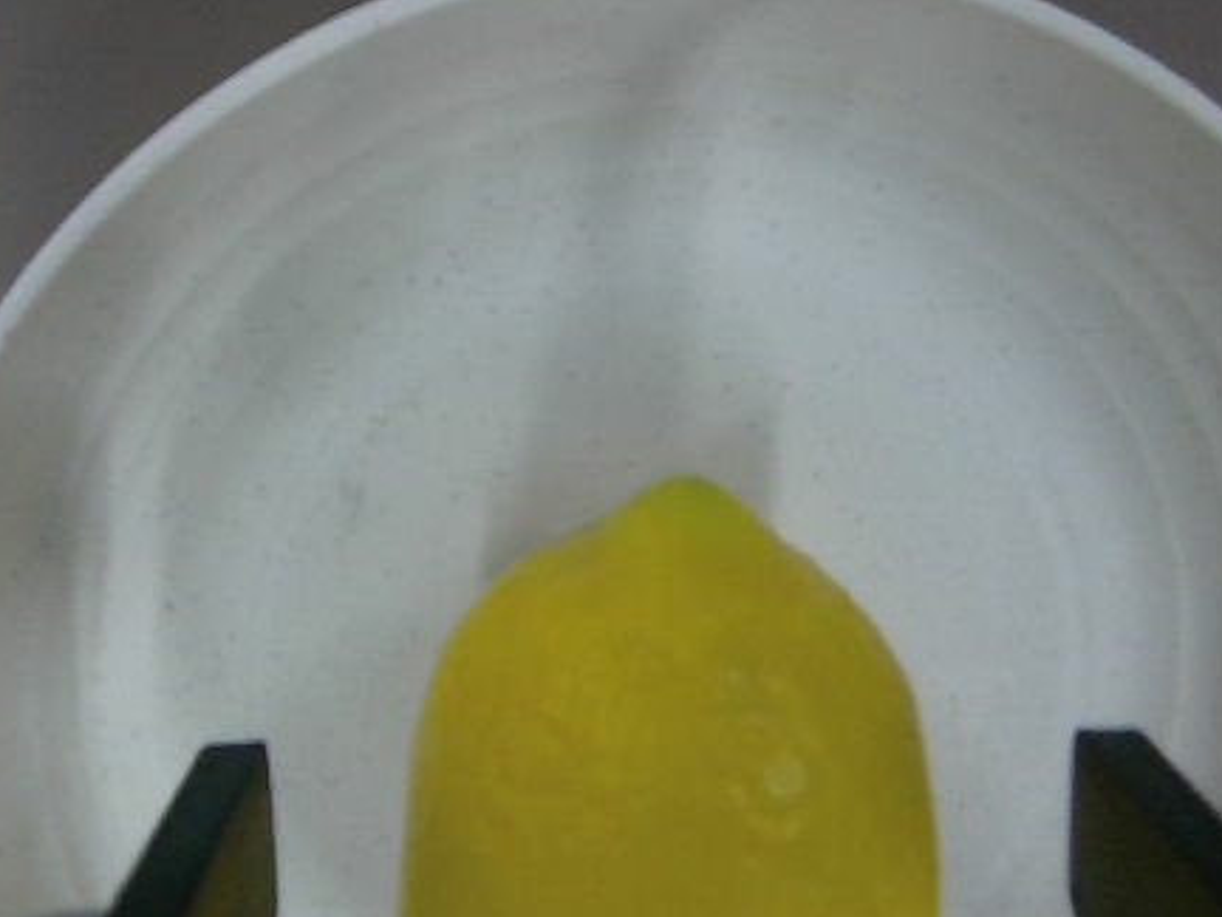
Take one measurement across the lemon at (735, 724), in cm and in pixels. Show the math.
Real size ≈ 5.3 cm
Opposite edges: (422, 724), (915, 724)
Size in pixels = 915 − 422 = 493 px
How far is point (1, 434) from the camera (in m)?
0.152
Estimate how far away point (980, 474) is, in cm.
17.9
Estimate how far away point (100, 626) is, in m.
0.173
